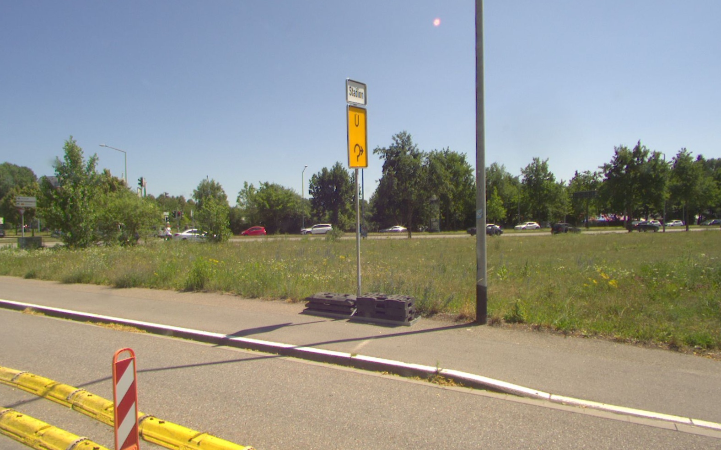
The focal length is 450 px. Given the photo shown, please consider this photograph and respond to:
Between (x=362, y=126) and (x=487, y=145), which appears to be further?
(x=362, y=126)

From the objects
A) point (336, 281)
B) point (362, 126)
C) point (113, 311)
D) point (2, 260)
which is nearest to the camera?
point (362, 126)

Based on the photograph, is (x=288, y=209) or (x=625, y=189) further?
(x=288, y=209)

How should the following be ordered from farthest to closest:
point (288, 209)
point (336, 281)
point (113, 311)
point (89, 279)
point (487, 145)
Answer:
point (288, 209) → point (89, 279) → point (336, 281) → point (113, 311) → point (487, 145)

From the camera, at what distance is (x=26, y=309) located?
320 inches

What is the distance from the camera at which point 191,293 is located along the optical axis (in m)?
9.26

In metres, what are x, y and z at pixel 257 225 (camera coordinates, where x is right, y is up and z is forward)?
(-16.71, -0.12, 71.81)

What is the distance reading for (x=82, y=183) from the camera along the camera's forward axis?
2333cm

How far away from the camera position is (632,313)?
6791 millimetres

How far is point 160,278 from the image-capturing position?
10472mm

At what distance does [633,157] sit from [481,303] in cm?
5765

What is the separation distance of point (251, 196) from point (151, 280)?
5908cm

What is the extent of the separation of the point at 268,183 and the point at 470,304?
6202 cm

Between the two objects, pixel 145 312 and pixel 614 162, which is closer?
pixel 145 312

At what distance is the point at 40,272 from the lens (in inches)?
487

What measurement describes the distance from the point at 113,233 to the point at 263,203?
40685mm

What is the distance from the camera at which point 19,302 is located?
8576 millimetres

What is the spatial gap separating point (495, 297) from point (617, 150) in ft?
191

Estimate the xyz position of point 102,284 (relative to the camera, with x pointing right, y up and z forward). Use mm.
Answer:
(-6432, -1431, 10769)

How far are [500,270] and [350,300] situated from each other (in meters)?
5.50

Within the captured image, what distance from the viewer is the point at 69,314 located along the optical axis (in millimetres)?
7659

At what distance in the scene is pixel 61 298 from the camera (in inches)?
354

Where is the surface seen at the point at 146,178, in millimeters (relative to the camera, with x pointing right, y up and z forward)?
(-20936, 4363, 42551)
